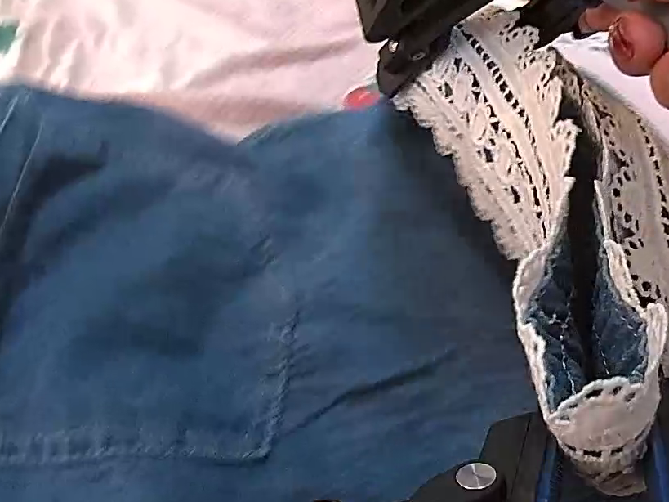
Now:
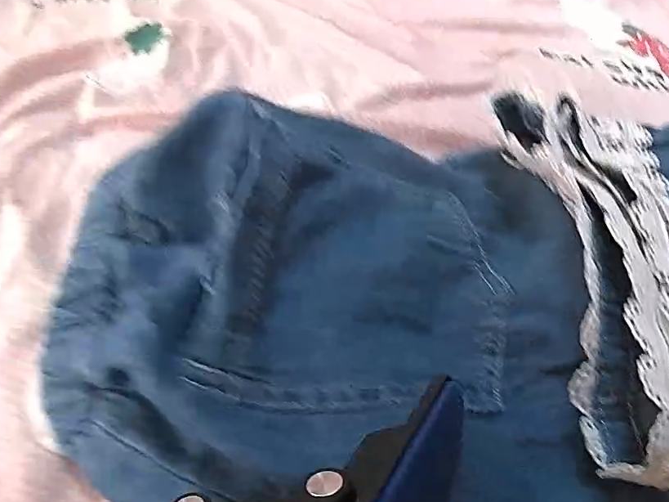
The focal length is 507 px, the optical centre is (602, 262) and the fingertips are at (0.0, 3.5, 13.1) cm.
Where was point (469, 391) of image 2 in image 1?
[229, 431]
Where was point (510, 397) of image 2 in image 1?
[291, 434]
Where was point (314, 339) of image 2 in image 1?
[44, 374]
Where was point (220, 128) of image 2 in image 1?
out of view
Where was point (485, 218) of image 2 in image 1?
[283, 201]
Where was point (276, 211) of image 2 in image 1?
[10, 221]
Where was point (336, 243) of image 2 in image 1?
[88, 250]
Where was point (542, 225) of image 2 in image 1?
[352, 203]
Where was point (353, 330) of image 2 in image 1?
[90, 359]
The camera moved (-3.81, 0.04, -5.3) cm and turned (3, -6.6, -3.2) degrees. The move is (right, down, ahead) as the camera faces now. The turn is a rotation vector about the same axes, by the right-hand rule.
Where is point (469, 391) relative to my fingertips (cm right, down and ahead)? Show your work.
In image 1: (229, 431)
Lens distortion: too large to triangulate
Estimated depth ≈ 13.9 cm
Right of the camera ≈ -3.8 cm
Down from the camera ≈ 3.7 cm
From the fingertips = (right, down, depth) - fingertips = (-3.8, 3.7, 13.9) - (0.0, 3.5, 13.1) = (-3.8, 0.2, 0.8) cm
Would closing now pinch that exact spot? maybe
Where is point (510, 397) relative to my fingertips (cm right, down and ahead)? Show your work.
In image 1: (291, 434)
Lens distortion: too large to triangulate
Estimated depth ≈ 14.4 cm
Right of the camera ≈ -2.7 cm
Down from the camera ≈ 4.0 cm
From the fingertips = (right, down, depth) - fingertips = (-2.7, 4.0, 14.4) - (0.0, 3.5, 13.1) = (-2.7, 0.5, 1.3) cm
Would closing now pinch that exact spot? maybe
